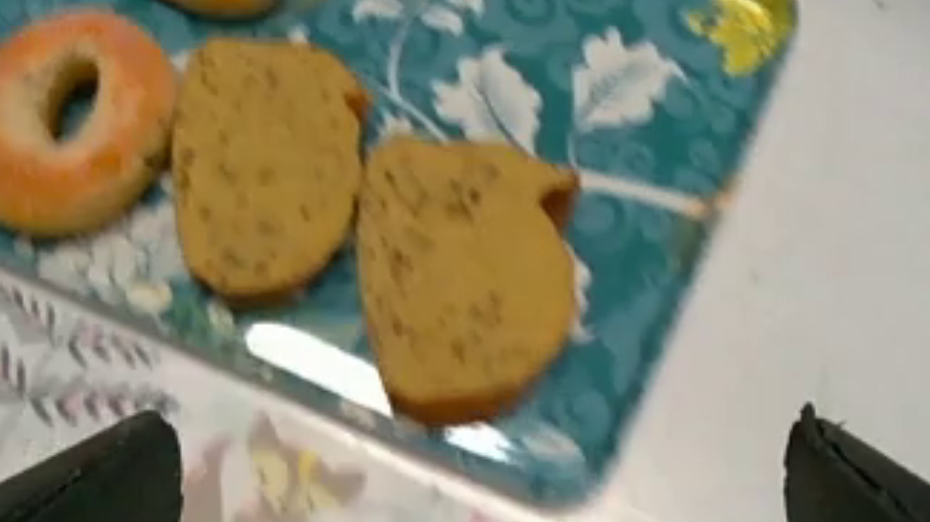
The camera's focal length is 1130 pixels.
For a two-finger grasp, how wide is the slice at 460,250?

About 3.3 inches across.

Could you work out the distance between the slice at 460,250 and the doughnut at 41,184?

About 6.5 inches apart.

